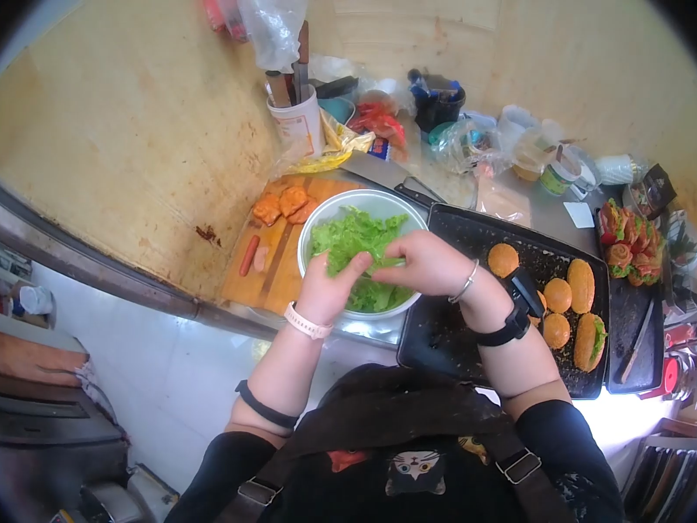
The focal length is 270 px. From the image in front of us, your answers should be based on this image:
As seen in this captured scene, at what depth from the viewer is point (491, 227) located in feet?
2.015

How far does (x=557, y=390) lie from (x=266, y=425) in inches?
14.82

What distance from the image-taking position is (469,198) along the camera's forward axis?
2.086ft

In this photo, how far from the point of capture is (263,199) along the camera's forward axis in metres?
0.686

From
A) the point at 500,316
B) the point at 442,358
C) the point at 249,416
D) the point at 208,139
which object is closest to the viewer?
the point at 500,316

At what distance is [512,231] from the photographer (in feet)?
1.999

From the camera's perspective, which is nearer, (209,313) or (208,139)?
(208,139)

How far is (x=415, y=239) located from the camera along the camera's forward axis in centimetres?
29.9

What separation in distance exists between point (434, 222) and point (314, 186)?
1.059 ft

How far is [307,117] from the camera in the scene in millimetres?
619

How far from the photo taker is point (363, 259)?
0.324 meters

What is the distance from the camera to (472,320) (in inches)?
11.41

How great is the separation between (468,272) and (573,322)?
531 mm

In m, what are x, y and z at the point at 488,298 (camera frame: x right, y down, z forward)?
(0.155, 0.039, 0.267)

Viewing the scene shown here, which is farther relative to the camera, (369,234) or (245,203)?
(245,203)

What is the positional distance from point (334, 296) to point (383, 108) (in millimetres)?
636

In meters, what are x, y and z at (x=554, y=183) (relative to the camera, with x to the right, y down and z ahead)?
(0.623, -0.245, 0.609)

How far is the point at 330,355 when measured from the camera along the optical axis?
1.261 metres

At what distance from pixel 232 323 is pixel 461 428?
655 mm

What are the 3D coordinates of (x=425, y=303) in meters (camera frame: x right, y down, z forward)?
(0.169, 0.091, 0.566)

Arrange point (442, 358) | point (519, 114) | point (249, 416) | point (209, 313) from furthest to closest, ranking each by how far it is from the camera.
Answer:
point (519, 114) → point (209, 313) → point (442, 358) → point (249, 416)

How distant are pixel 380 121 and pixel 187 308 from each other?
66.9cm

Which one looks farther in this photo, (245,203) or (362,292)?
(245,203)
